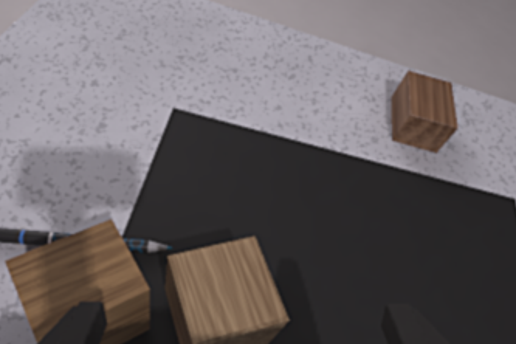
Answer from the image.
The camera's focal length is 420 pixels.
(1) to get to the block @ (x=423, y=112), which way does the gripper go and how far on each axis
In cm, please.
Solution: Go 11.8 cm right, 1.5 cm up and 17.5 cm forward.
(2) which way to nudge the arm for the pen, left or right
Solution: Left, that's it.
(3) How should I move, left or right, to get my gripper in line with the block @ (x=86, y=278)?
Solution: Left, that's it.
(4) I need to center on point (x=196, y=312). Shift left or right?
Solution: That's left.
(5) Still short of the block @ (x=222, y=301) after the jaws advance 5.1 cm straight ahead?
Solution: No.
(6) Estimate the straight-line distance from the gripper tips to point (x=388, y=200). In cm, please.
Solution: I estimate 16.5 cm.
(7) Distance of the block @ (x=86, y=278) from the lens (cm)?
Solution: About 15.2 cm from the camera.
